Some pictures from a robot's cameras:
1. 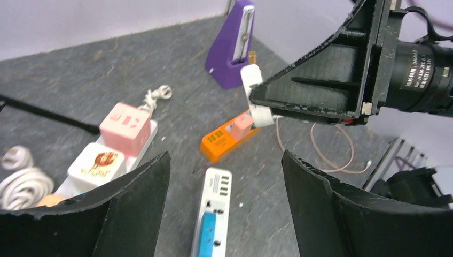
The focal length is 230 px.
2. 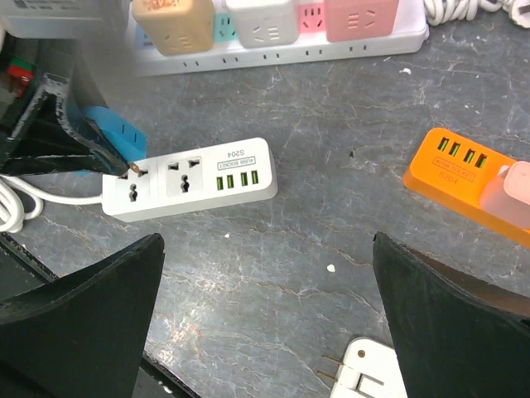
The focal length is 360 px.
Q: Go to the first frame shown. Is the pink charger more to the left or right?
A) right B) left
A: B
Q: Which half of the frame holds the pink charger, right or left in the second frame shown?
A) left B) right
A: B
